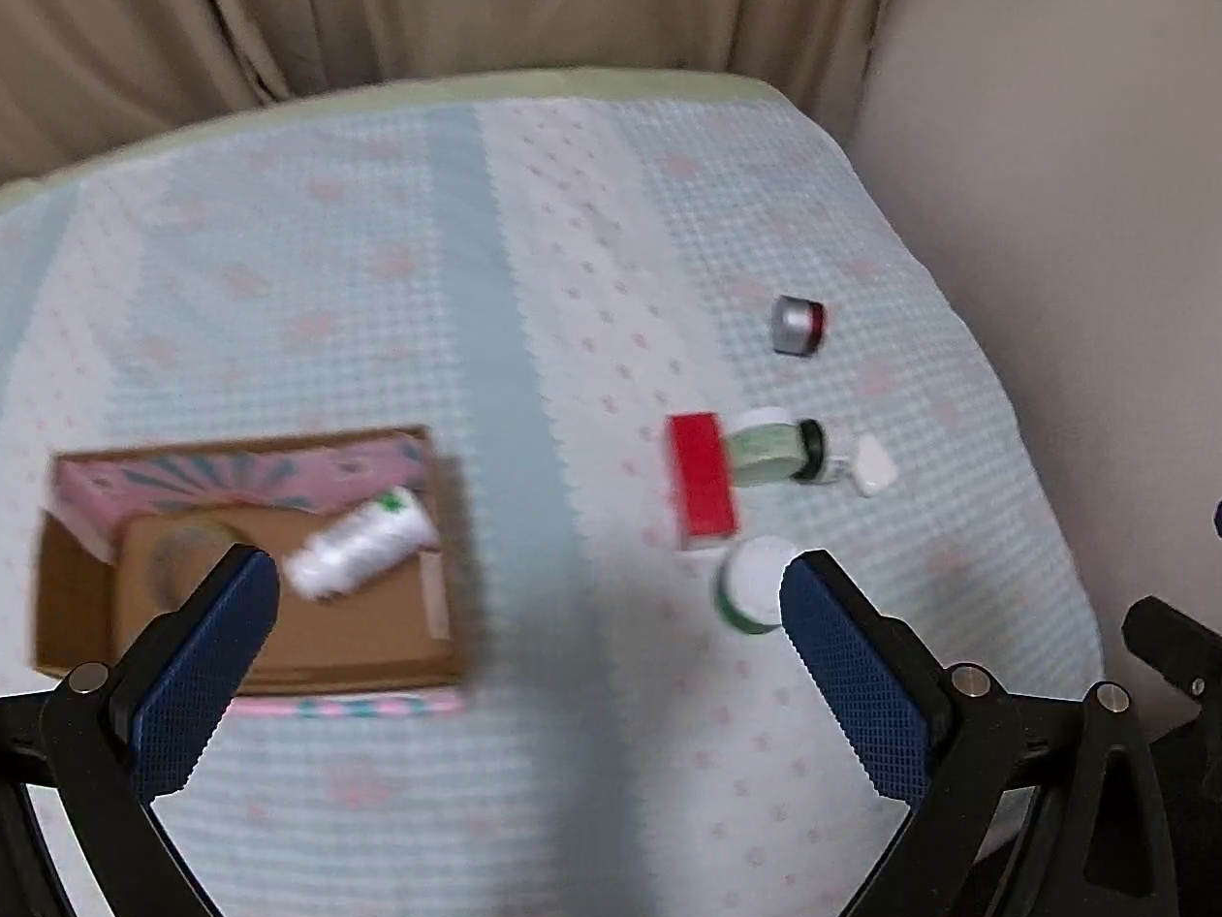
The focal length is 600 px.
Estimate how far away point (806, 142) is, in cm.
71.7
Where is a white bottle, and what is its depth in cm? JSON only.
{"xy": [363, 544], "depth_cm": 38.6}
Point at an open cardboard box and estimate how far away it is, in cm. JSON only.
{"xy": [78, 615], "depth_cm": 33.0}
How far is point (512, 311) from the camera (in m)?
0.543
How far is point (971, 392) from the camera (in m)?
0.510
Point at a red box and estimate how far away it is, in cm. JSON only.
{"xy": [702, 481], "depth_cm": 42.0}
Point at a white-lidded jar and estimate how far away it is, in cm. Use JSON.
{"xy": [749, 584], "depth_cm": 36.9}
